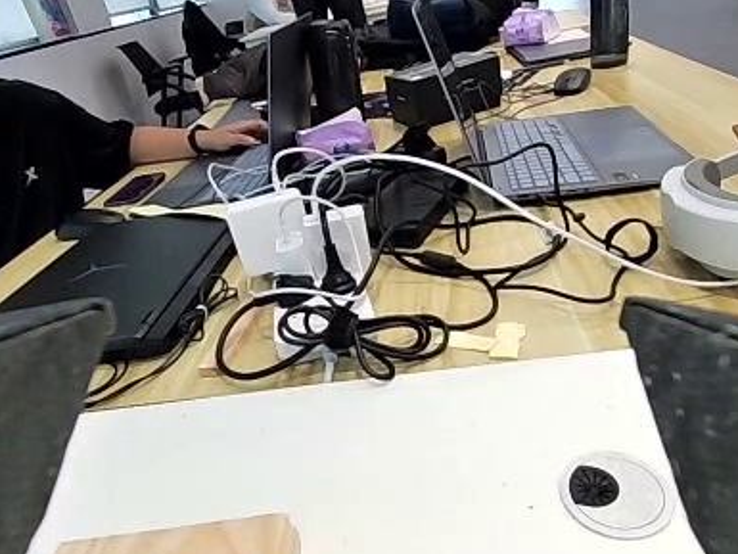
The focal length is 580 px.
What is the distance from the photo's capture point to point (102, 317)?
0.09 metres

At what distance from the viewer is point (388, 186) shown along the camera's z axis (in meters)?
0.77

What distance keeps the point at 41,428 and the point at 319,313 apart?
15.82 inches

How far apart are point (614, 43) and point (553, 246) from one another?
856 millimetres

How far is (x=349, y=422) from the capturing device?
16.32 inches

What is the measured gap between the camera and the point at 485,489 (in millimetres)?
343

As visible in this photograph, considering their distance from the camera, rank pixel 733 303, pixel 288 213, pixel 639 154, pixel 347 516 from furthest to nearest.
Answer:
pixel 639 154 → pixel 288 213 → pixel 733 303 → pixel 347 516

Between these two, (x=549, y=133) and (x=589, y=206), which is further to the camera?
(x=549, y=133)

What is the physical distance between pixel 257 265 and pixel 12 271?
18.22 inches

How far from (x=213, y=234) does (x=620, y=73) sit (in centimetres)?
91.6

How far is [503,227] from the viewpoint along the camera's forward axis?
661 millimetres

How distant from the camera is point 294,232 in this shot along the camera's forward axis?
56.5 centimetres

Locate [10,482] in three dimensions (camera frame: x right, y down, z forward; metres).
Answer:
(-0.043, 0.025, 0.070)

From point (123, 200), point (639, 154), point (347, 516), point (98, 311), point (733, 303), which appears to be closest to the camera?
point (98, 311)

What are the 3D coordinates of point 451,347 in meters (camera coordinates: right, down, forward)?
(0.068, 0.059, 0.483)

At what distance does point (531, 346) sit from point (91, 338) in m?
0.42

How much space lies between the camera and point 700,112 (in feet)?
2.89

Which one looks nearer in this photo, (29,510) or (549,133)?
(29,510)

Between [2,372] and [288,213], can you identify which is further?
[288,213]

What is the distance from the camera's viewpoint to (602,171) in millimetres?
721

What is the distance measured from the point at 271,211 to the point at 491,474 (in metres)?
0.33

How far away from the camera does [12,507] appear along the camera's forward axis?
0.07 metres

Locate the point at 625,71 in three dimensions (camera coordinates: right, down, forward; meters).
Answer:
(0.527, -0.421, 1.205)
